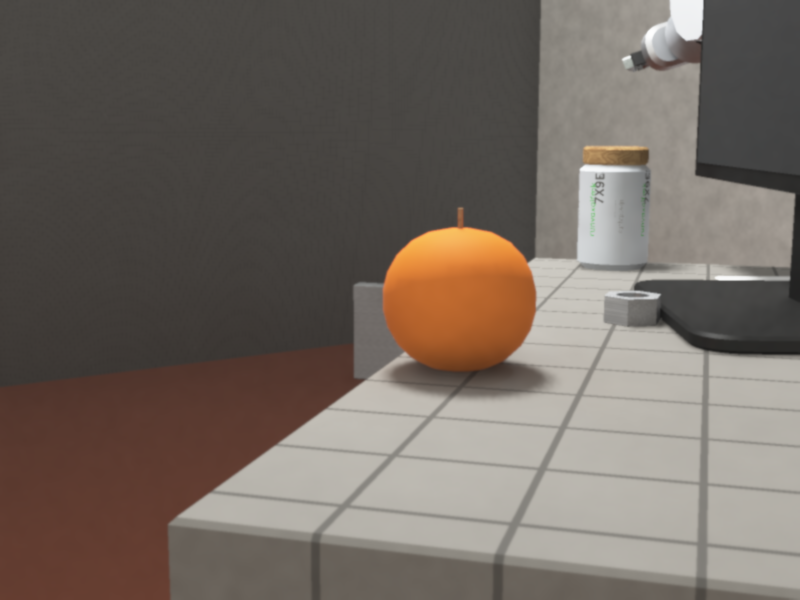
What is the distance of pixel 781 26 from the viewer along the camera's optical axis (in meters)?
0.68

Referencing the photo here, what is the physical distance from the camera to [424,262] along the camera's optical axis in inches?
19.40

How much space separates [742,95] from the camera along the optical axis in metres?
0.77

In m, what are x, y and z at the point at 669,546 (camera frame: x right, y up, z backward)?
(0.078, -0.071, -0.302)

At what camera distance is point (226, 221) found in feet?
13.16

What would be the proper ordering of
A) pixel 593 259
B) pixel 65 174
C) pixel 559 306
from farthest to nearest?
pixel 65 174, pixel 593 259, pixel 559 306

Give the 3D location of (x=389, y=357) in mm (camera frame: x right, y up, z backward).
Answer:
(-37, -204, -3715)

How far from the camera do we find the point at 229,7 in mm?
3902

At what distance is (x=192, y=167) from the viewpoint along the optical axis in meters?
3.91

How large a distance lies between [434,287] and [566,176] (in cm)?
425.9

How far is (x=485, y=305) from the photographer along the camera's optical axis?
0.48 meters

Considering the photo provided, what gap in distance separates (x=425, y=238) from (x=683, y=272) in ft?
1.45

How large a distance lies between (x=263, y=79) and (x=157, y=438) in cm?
159.4

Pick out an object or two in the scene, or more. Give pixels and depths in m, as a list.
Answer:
- nut (632,308): 0.638 m

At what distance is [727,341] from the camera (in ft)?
1.84

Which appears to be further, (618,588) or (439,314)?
(439,314)

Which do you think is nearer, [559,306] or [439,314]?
[439,314]

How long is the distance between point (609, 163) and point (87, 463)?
224.7 cm
